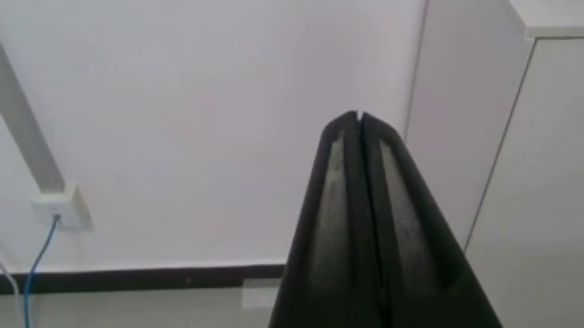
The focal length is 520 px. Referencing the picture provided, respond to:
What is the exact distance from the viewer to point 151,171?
2.797 feet

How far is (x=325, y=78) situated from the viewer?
732mm

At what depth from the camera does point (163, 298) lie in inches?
42.12

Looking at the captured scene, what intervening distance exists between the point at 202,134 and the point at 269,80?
0.469 feet

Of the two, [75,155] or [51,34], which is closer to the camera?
[51,34]

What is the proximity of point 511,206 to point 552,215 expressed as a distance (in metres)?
0.054

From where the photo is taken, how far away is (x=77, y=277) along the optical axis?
1.045 meters

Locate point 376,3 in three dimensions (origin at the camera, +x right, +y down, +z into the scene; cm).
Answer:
(10.6, -20.1, 65.1)

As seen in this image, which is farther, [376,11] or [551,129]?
[376,11]

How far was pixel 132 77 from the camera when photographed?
28.43 inches

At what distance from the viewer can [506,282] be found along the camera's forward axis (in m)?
0.610

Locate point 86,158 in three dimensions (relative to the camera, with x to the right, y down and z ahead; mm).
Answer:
(-317, -9, 828)

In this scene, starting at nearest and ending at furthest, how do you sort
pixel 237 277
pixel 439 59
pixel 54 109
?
1. pixel 439 59
2. pixel 54 109
3. pixel 237 277

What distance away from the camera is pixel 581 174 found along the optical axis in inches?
18.68

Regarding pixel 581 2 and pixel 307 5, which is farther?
pixel 307 5

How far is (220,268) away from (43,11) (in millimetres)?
572

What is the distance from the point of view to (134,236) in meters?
0.971

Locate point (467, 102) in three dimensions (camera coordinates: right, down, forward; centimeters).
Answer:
(17.5, -6.1, 51.7)

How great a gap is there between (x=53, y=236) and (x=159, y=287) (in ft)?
0.748

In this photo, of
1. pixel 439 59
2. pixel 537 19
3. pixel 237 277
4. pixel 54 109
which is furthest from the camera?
pixel 237 277

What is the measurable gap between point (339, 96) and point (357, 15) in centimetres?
13.0

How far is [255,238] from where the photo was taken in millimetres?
987

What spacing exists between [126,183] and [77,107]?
0.163 metres
